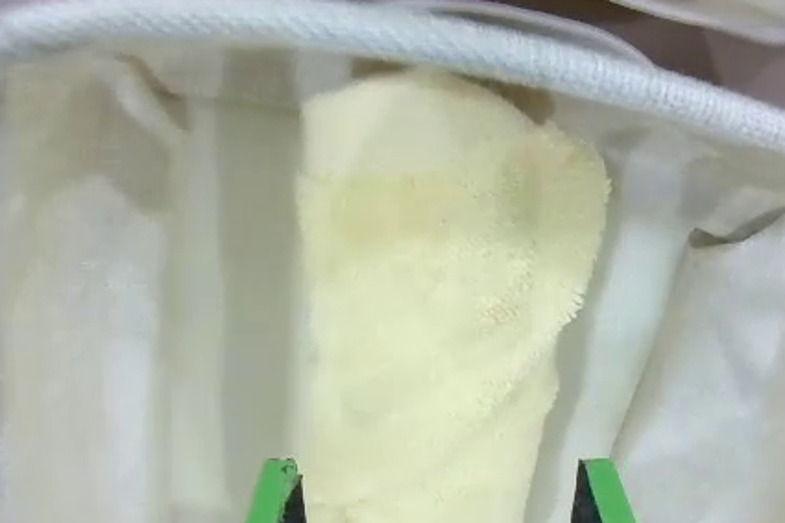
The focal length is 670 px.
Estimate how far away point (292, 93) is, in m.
0.18
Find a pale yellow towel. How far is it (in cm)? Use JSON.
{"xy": [447, 340], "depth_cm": 14.9}
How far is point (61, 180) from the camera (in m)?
0.14
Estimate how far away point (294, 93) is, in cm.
18.3
